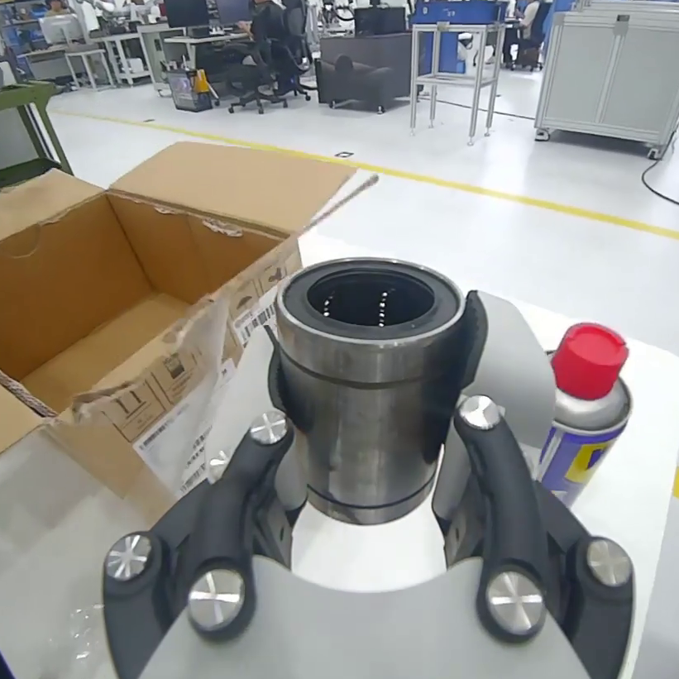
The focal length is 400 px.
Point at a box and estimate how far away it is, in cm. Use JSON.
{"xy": [52, 303], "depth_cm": 47.3}
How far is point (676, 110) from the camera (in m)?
2.497
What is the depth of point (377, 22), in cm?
385.0
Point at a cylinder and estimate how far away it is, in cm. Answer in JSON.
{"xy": [368, 334], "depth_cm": 9.1}
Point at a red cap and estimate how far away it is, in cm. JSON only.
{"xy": [589, 358], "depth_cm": 19.9}
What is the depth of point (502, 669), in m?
0.051
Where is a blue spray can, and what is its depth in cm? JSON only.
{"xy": [592, 400], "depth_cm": 21.0}
